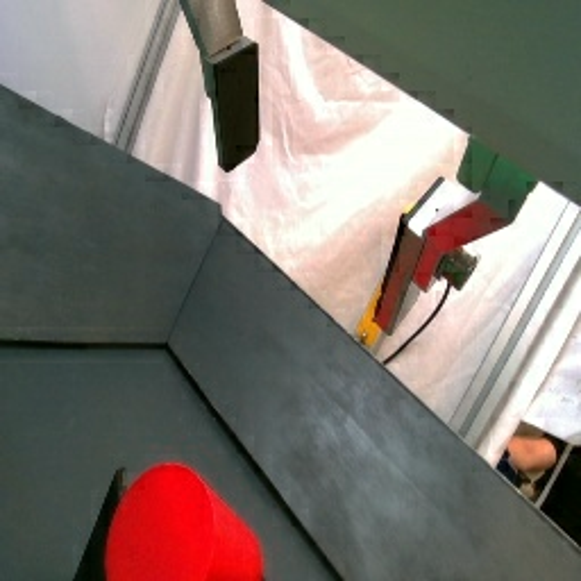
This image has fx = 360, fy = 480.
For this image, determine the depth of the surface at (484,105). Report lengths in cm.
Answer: 6.5 cm
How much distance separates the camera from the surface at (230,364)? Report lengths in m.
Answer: 0.505 m
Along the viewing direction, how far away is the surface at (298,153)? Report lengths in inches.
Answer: 29.2 in
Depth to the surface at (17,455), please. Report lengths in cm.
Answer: 28.1 cm
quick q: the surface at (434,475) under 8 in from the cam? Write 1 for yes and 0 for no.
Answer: 0
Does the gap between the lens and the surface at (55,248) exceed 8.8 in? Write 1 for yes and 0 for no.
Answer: 1
